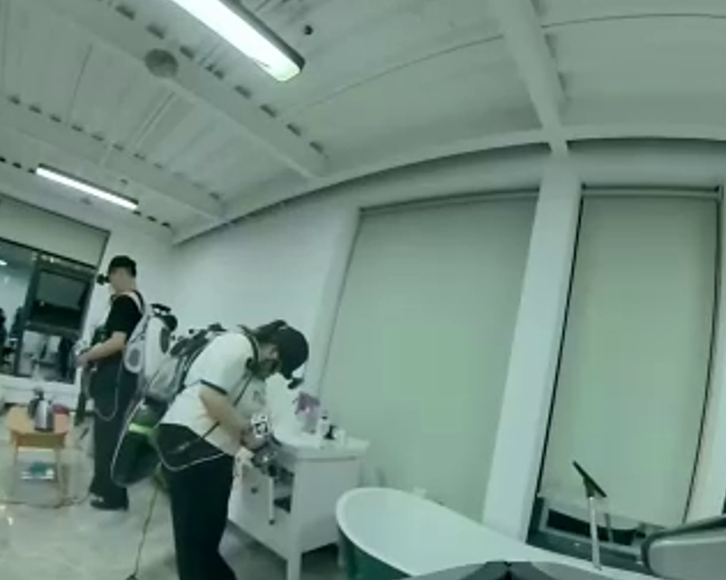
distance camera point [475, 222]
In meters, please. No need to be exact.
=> 2.3 m
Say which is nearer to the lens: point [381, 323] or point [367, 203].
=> Point [381, 323]
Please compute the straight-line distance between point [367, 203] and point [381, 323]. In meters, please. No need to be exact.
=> 1.0 m
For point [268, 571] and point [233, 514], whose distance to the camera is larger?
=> Point [233, 514]
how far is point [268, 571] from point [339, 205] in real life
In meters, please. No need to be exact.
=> 2.7 m
